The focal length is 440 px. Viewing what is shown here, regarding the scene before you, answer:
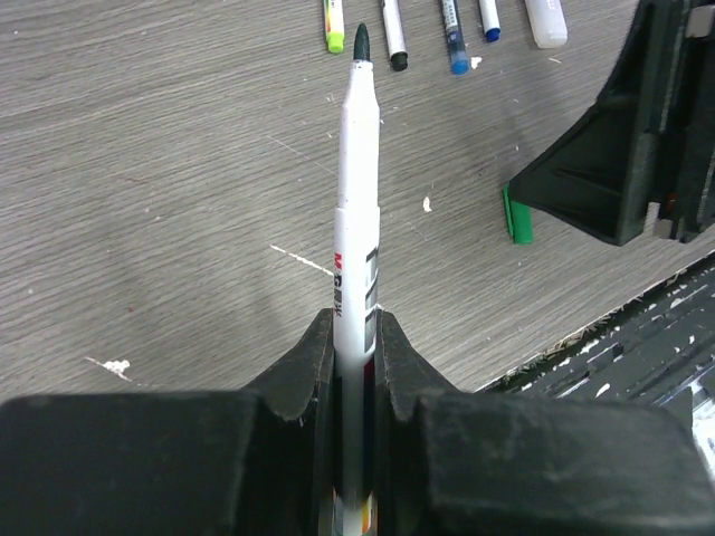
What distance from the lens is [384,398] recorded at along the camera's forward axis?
3.00 inches

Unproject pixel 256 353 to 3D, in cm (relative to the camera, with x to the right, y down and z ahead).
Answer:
(-5.3, 4.4, 23.1)

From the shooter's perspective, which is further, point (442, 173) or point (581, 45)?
point (581, 45)

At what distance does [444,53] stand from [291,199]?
14.2cm

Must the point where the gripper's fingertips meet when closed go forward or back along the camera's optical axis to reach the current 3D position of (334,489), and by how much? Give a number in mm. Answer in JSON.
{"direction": "back", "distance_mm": 41}

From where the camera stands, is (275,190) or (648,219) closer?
(275,190)

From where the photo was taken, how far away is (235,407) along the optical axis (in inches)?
1.53

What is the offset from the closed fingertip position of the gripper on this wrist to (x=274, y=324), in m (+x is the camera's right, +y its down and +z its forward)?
(-0.043, 0.012, 0.085)

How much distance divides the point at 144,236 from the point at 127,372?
0.223 feet

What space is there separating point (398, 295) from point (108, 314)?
0.498ft

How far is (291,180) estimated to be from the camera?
0.245 m

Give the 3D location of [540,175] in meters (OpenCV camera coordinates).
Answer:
(0.099, -0.051, 0.238)

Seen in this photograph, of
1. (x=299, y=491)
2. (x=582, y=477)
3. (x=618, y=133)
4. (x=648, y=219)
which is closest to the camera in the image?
(x=582, y=477)

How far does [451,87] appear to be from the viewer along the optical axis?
28.0cm

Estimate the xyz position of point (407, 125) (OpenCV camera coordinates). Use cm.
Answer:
(3.0, -8.9, 26.9)

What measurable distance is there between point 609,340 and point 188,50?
12.47 inches

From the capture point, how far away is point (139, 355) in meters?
0.215

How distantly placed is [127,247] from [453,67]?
22.1cm

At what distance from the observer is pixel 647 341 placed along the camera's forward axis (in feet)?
0.991

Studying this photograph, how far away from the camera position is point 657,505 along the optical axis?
1.19 inches

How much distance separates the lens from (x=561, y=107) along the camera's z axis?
30.3cm

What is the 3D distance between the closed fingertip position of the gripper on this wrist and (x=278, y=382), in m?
0.066

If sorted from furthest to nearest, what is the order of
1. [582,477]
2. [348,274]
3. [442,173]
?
[442,173] > [348,274] > [582,477]

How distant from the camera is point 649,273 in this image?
31.0 centimetres

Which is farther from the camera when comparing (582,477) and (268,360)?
(268,360)

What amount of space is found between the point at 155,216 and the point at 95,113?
0.198ft

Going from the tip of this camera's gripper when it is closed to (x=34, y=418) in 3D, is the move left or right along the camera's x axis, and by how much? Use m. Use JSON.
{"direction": "left", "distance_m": 0.023}
